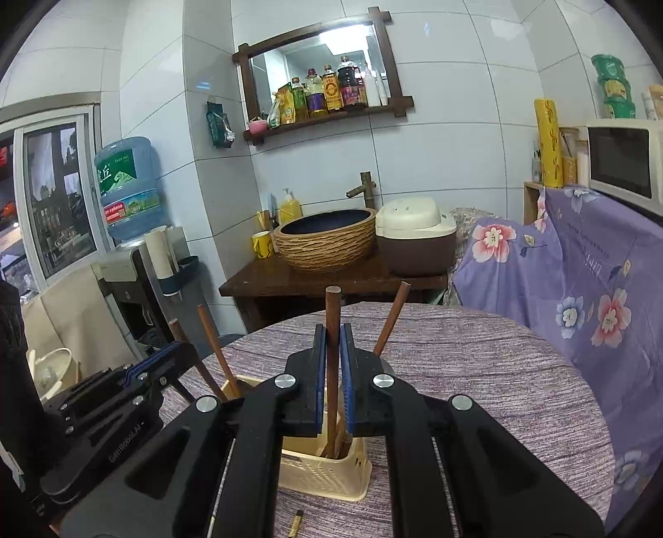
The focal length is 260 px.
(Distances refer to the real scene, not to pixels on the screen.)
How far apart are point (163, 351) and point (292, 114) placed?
105.1 centimetres

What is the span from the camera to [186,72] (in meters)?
0.64

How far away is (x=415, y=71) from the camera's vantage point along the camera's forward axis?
2.639 ft

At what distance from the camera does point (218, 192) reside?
2.972 feet

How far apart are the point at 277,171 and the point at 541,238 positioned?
1.12 m

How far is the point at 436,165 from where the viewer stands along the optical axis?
3.159ft

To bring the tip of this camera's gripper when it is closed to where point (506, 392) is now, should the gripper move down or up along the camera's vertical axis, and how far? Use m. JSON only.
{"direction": "down", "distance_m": 0.152}

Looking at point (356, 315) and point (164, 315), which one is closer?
point (356, 315)

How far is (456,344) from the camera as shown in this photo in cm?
41.0

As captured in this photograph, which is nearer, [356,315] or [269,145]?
[356,315]

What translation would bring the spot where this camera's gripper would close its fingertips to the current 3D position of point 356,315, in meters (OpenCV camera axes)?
(0.053, 0.073, 0.440)

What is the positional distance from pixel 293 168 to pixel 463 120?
2.624 ft

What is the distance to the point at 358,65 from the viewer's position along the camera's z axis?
0.82 m

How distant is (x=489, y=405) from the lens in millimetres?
273

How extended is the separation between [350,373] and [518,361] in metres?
0.40

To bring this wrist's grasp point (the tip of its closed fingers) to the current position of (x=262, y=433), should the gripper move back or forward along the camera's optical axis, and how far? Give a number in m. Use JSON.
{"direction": "back", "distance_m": 0.075}

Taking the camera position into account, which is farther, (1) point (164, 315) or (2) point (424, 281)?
(1) point (164, 315)

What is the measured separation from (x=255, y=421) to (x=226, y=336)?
1.08m

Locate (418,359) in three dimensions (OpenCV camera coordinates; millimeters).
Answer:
(149, 161, 404)

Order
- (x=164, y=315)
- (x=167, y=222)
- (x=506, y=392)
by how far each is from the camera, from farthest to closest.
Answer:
(x=167, y=222)
(x=164, y=315)
(x=506, y=392)

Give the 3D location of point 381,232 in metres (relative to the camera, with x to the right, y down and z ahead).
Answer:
(0.132, -0.093, 0.682)

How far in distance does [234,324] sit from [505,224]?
108.9 centimetres

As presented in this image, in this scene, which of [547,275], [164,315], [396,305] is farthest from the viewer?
[164,315]

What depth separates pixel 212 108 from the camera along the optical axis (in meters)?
0.80

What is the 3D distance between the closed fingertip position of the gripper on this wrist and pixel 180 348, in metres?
0.10

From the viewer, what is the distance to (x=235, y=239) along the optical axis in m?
1.01

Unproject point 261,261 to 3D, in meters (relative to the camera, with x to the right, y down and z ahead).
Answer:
(-0.310, -0.024, 1.081)
